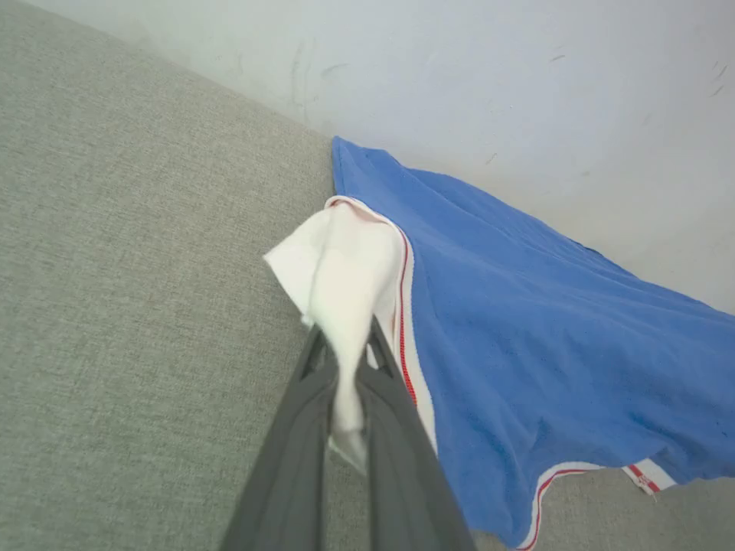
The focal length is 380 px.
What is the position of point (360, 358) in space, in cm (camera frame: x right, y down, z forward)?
(-0.2, 1.8, 8.3)

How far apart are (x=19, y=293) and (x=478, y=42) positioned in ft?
1.355

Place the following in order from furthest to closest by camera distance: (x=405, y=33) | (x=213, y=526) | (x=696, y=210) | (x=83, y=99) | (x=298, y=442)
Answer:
(x=696, y=210) > (x=405, y=33) > (x=83, y=99) > (x=213, y=526) > (x=298, y=442)

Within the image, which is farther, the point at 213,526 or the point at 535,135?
the point at 535,135

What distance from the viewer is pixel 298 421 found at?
6.8 centimetres

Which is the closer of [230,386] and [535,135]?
[230,386]

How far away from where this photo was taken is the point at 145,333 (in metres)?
0.163

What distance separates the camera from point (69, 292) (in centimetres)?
15.8

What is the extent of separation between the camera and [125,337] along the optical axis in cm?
15.9

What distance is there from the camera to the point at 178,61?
0.399 meters

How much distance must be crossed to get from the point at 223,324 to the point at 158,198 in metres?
0.083

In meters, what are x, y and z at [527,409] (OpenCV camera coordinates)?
(0.081, 0.068, 0.195)

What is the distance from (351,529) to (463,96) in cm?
41.6

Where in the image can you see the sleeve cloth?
(359, 310)

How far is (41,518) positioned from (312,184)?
223 millimetres

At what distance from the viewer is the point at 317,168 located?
0.290 metres

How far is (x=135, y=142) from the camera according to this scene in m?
0.219

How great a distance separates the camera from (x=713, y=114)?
1.362 ft
